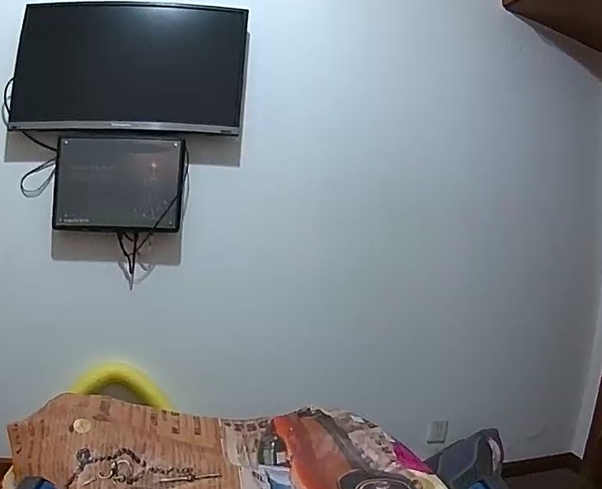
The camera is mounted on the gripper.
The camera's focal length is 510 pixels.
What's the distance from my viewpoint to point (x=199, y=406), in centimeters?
160.4 cm
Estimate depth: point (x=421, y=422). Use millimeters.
1849 mm
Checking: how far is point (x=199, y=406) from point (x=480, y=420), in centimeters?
116.1 cm
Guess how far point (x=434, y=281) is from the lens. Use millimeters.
1830 mm
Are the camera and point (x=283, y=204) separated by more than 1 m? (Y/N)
Y
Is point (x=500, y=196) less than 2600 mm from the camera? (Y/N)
Y
